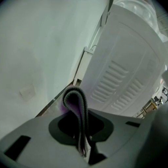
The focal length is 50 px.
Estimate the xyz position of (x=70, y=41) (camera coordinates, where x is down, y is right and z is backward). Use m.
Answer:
(-0.367, -0.108, -0.337)

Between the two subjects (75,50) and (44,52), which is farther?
(75,50)

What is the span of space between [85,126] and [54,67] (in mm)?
399

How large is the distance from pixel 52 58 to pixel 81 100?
335mm

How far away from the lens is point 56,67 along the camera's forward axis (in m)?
0.34

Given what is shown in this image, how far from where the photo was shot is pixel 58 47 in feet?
0.85

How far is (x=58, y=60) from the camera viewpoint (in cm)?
33.1

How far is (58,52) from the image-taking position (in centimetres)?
28.7

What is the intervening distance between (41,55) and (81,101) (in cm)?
29.2

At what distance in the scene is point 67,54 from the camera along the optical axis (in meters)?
0.40

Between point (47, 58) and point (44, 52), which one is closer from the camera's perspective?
point (44, 52)

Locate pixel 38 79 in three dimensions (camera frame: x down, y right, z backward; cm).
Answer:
(-2.7, -26.8, -22.3)

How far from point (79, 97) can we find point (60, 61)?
0.40 meters

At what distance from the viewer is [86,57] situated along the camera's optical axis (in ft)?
2.63

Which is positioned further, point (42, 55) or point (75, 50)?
point (75, 50)

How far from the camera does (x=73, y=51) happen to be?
46.4 centimetres

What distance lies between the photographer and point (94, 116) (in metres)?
0.07
